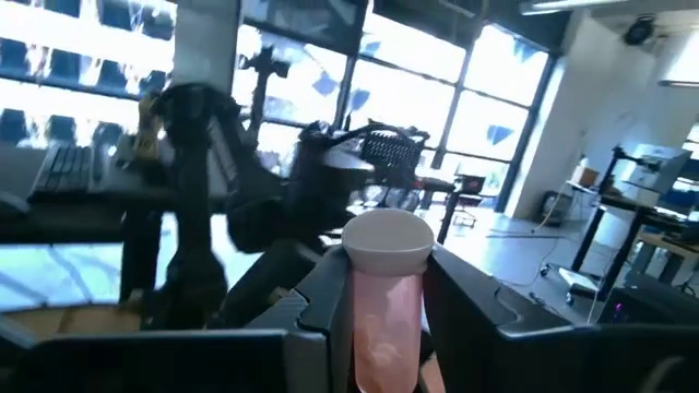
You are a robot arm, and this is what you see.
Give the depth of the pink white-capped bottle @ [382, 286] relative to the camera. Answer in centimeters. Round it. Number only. 10
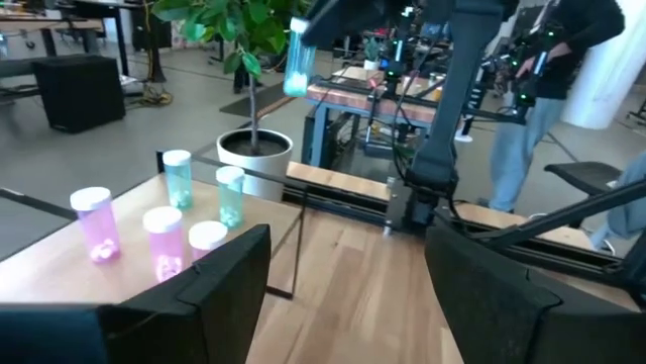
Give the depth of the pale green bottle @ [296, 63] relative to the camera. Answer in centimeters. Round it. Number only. 31
